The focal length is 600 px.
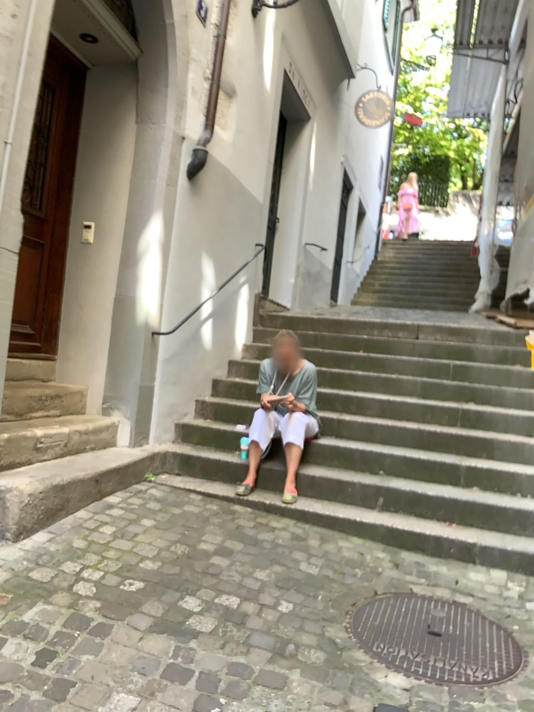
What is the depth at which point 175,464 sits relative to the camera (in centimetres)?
424

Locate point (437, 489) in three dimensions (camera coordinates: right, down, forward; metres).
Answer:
(1.07, 0.86, 3.78)

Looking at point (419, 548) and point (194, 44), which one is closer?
point (419, 548)

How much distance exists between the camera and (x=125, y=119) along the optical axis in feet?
13.8

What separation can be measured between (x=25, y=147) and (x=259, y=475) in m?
2.48

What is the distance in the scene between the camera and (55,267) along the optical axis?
4277 millimetres

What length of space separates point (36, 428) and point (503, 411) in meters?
3.26

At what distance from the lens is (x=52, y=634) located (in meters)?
2.15

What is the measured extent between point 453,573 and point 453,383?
2.18m

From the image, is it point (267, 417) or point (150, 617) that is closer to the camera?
point (150, 617)

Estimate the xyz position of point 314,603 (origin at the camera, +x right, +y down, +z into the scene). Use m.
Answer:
(0.20, 1.09, 2.61)

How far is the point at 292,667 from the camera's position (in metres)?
2.11

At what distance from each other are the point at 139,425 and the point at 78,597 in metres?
1.97

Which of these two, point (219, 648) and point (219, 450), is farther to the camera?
point (219, 450)

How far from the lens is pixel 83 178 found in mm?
4277

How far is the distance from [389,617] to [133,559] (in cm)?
116

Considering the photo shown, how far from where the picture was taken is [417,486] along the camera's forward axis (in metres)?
3.83

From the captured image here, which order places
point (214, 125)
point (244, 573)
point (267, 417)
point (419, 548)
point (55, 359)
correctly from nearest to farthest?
point (244, 573)
point (419, 548)
point (267, 417)
point (55, 359)
point (214, 125)

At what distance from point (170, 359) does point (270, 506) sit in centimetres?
145

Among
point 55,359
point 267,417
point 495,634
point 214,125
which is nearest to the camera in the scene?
point 495,634

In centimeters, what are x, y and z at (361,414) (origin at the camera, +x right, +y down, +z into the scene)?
(72, 46, 459)

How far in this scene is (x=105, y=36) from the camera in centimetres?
385

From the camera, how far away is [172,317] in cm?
463
